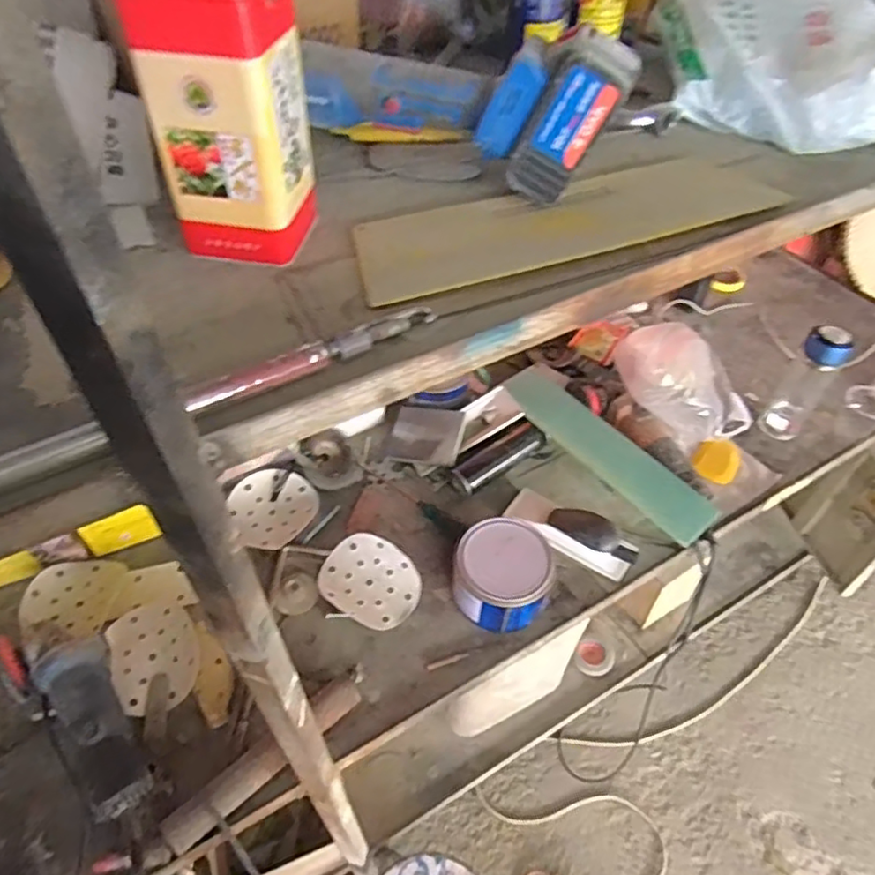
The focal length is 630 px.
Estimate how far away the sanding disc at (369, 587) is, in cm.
89.9
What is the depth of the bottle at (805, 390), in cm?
103.4
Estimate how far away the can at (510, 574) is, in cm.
86.6
